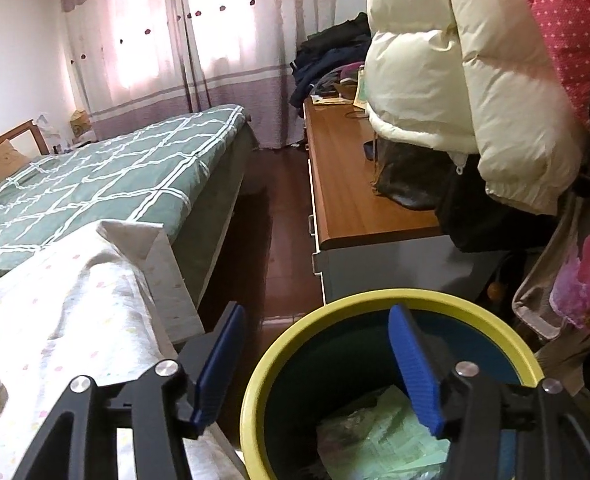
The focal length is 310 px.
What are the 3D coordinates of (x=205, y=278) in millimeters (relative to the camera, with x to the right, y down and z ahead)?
(-316, 135, 1053)

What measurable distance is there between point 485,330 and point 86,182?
1572 millimetres

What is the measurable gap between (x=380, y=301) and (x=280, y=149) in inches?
107.35

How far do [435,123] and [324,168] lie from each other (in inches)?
24.22

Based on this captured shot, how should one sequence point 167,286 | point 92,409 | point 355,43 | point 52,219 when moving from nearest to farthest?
point 92,409
point 167,286
point 52,219
point 355,43

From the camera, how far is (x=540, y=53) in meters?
0.142

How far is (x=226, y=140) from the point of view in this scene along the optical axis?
1470mm

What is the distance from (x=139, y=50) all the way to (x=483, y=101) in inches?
126.14

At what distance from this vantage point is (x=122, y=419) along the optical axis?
2.47 inches

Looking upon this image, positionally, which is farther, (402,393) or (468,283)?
(468,283)

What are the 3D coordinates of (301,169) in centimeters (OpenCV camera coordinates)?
(4.6, -57.0, 245.7)

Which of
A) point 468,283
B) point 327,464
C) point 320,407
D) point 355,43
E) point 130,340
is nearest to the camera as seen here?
point 130,340

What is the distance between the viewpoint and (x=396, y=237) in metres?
0.569

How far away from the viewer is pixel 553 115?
6.05 inches

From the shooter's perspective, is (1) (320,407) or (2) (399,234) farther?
(2) (399,234)

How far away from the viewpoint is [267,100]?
8.441ft

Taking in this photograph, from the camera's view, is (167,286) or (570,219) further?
(167,286)

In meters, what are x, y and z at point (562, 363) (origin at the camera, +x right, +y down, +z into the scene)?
(0.331, 0.159, 0.251)

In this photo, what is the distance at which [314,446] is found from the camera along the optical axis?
28.6 centimetres

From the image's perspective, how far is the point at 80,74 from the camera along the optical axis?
2330 millimetres

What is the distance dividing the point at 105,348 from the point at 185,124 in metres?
1.819

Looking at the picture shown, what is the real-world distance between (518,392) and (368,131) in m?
1.166

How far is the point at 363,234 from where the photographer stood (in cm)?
57.2
